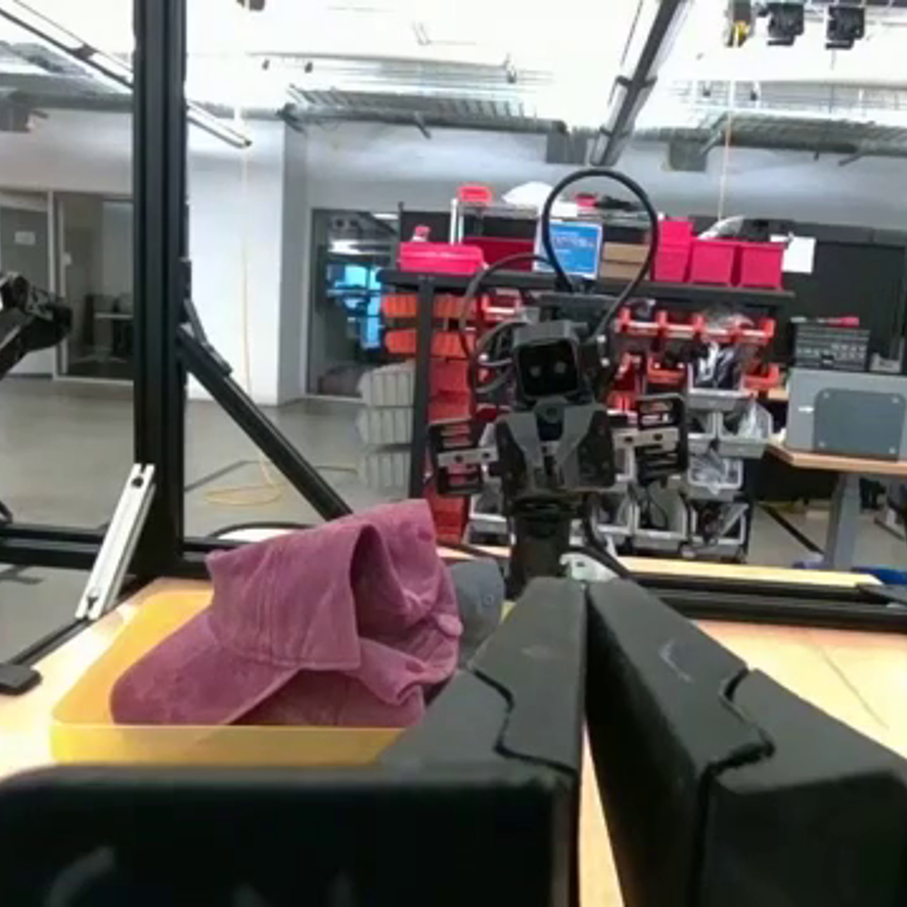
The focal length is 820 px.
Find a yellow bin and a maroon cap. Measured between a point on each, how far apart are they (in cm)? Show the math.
Yellow bin: pixel (89, 739), depth ≈ 37.7 cm
Maroon cap: pixel (321, 643), depth ≈ 37.2 cm
Difference across the image ≈ 11.8 cm
Depth difference = 37.7 - 37.2 = 0.5 cm
Total distance = √(difference across the image² + depth difference²) = √(11.8² + 0.5²) = 11.8 cm
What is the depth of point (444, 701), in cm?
6.8
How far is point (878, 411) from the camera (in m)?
1.99
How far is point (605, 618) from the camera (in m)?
0.09
